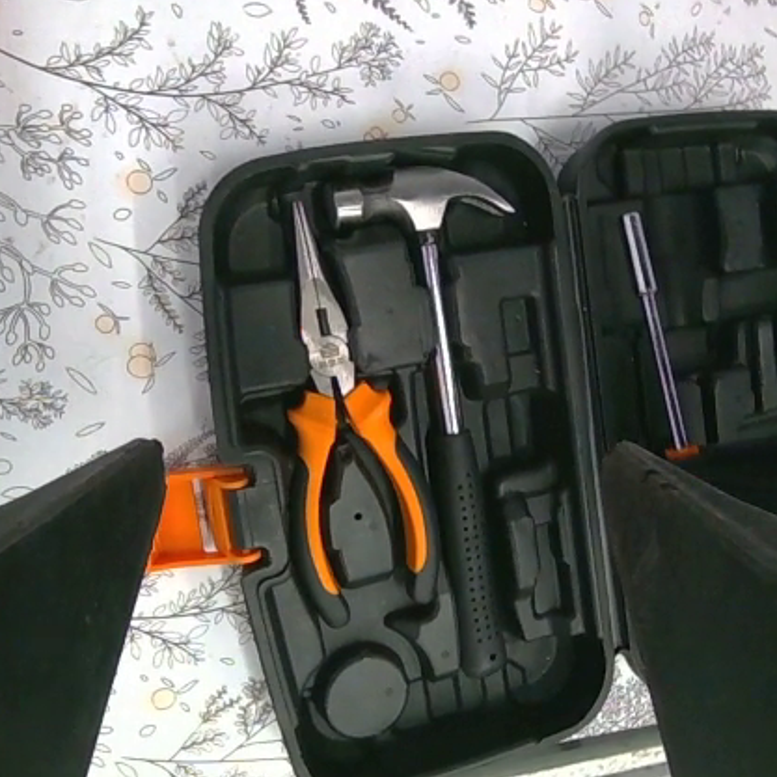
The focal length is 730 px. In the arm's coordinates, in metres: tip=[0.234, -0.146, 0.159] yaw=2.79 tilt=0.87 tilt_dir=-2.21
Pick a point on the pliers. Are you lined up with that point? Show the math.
Pliers: pixel (345, 410)
Going straight down, the gripper lands at: (278, 399)
Gap right in the picture ~ 0.025 m
Gap up in the picture ~ -0.006 m
Picture right, in the arm's axes = (cos(yaw), sin(yaw)) = (cos(2.79), sin(2.79)) = (-0.939, 0.344)
Picture up, in the arm's axes = (-sin(yaw), cos(yaw)) = (-0.344, -0.939)
Move = gap right * picture right + gap up * picture up = 0.025 * (-0.939, 0.344) + (-0.006) * (-0.344, -0.939) = (-0.021, 0.014) m
Goal = tip + move = (0.234, -0.146) + (-0.021, 0.014) = (0.213, -0.132) m
Distance to move = sqrt((-0.021)**2 + 0.014**2) = 0.025 m
Lined up (within 0.02 m)? 0.025 >= 0.02, so no
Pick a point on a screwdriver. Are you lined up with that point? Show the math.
Screwdriver: pixel (636, 233)
Going straight down, the gripper lands at: (278, 399)
Gap right in the picture ~ 0.160 m
Gap up in the picture ~ 0.067 m
Picture right, in the arm's axes = (cos(yaw), sin(yaw)) = (cos(2.79), sin(2.79)) = (-0.939, 0.344)
Picture up, in the arm's axes = (-sin(yaw), cos(yaw)) = (-0.344, -0.939)
Move = gap right * picture right + gap up * picture up = 0.160 * (-0.939, 0.344) + 0.067 * (-0.344, -0.939) = (-0.173, -0.008) m
Goal = tip + move = (0.234, -0.146) + (-0.173, -0.008) = (0.061, -0.154) m
Distance to move = sqrt((-0.173)**2 + (-0.008)**2) = 0.173 m
Lined up (within 0.02 m)? 0.173 >= 0.02, so no
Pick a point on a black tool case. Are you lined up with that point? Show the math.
Black tool case: pixel (738, 192)
Going straight down, the gripper lands at: (278, 399)
Gap right in the picture ~ 0.208 m
Gap up in the picture ~ 0.087 m
Picture right, in the arm's axes = (cos(yaw), sin(yaw)) = (cos(2.79), sin(2.79)) = (-0.939, 0.344)
Picture up, in the arm's axes = (-sin(yaw), cos(yaw)) = (-0.344, -0.939)
Move = gap right * picture right + gap up * picture up = 0.208 * (-0.939, 0.344) + 0.087 * (-0.344, -0.939) = (-0.225, -0.010) m
Goal = tip + move = (0.234, -0.146) + (-0.225, -0.010) = (0.009, -0.156) m
Distance to move = sqrt((-0.225)**2 + (-0.010)**2) = 0.225 m
Lined up (within 0.02 m)? 0.225 >= 0.02, so no
